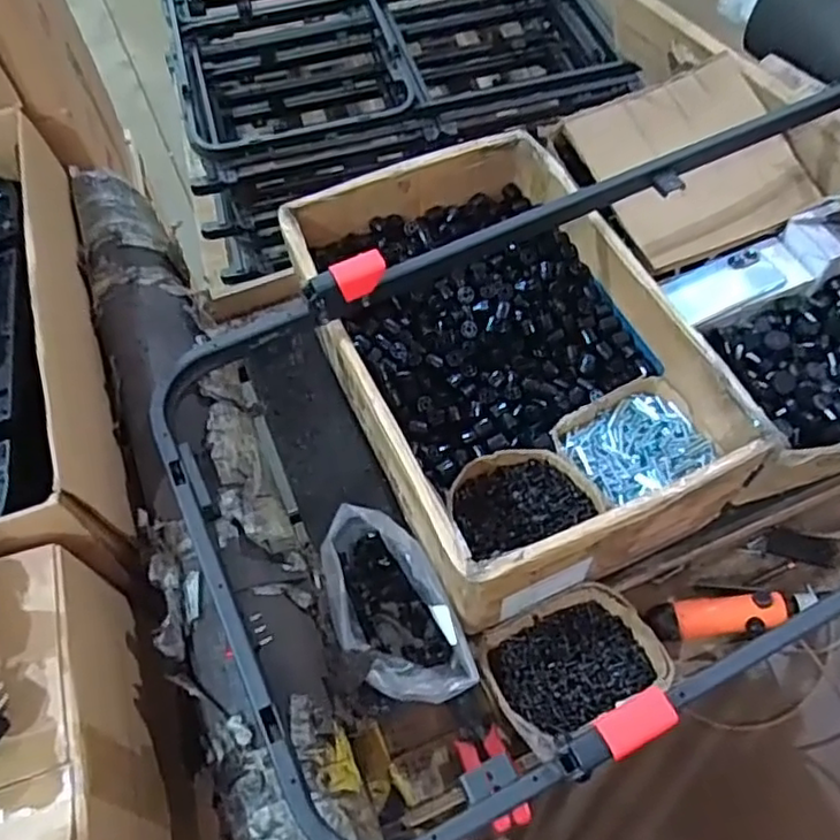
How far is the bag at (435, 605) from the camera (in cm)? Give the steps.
Edges: (341, 504), (434, 704)
Actual size ≈ 23.0 cm
Size in pixels = √((434 − 341)² + (704 − 504)²) = 221 px
Focal length ≈ 720 px
Distance = focal length × actual size ÷ size in pixels = 720 × 23.0 ÷ 221 = 74.9 cm
